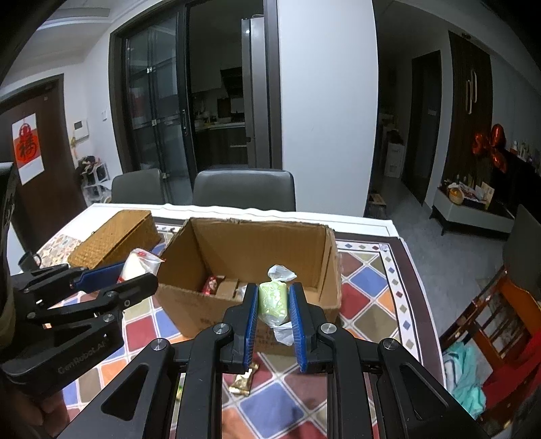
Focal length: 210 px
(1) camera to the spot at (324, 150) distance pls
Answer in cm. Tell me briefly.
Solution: It's roughly 121.1 cm from the lens.
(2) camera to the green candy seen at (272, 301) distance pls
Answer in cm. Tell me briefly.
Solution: It's roughly 11.4 cm from the lens.
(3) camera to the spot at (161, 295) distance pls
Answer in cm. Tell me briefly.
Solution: It's roughly 22.6 cm from the lens.
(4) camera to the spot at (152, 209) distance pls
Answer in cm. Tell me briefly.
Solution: It's roughly 71.6 cm from the lens.
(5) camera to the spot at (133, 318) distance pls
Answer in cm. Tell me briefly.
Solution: It's roughly 32.6 cm from the lens.
